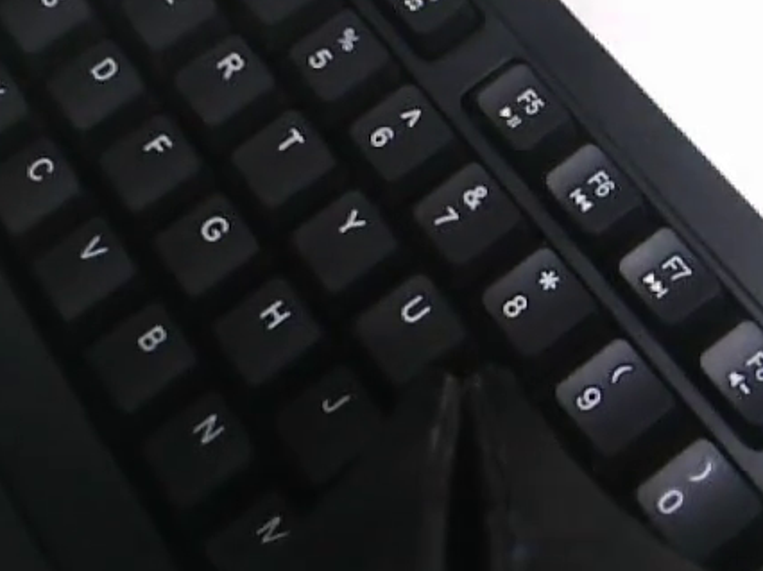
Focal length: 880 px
end effector to the key at (x=697, y=502) axial: 7mm.
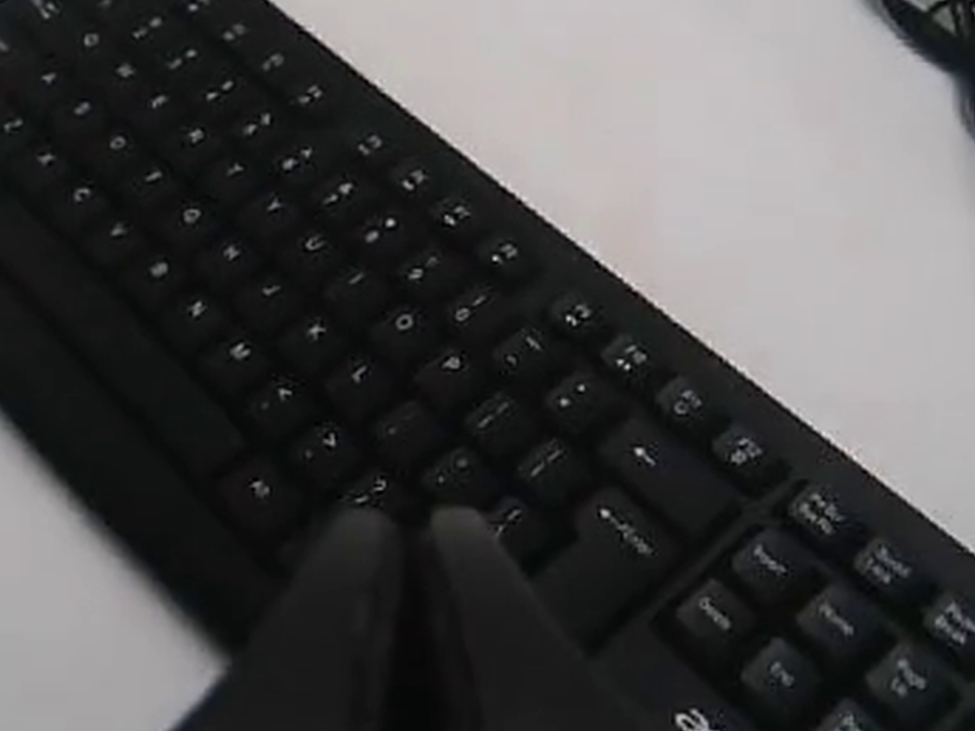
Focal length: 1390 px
end effector to the key at (x=622, y=551) axial: 187mm.
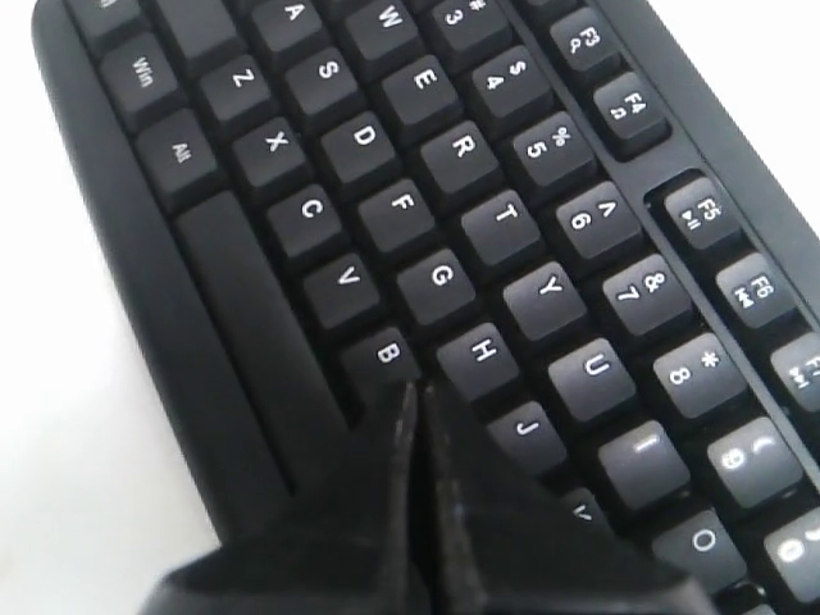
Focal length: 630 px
end effector to the key at (x=183, y=169) axial: 52mm.
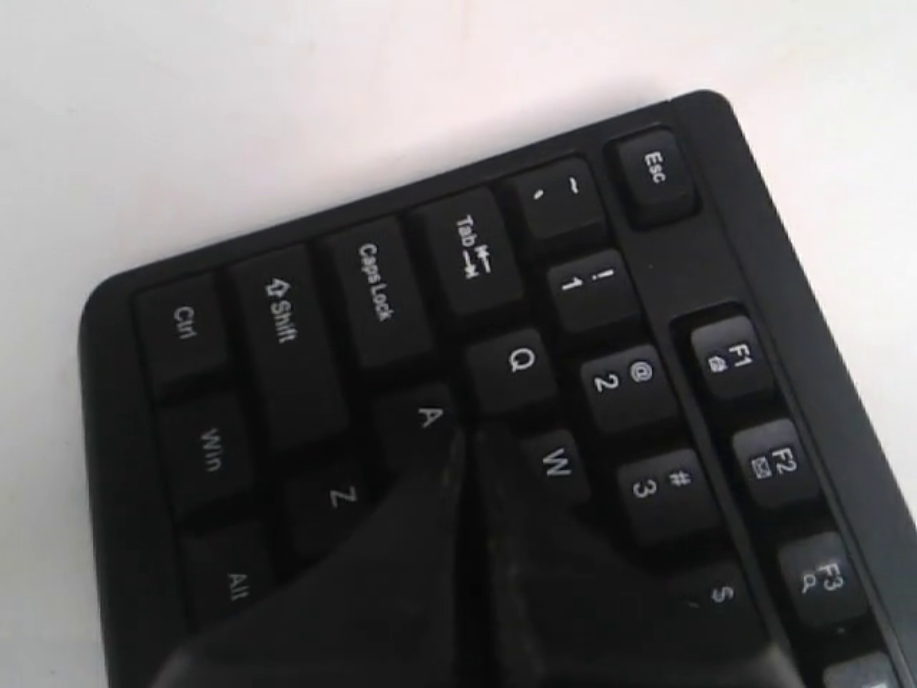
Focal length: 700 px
end effector to the keyboard at (x=591, y=290) axial: 23mm.
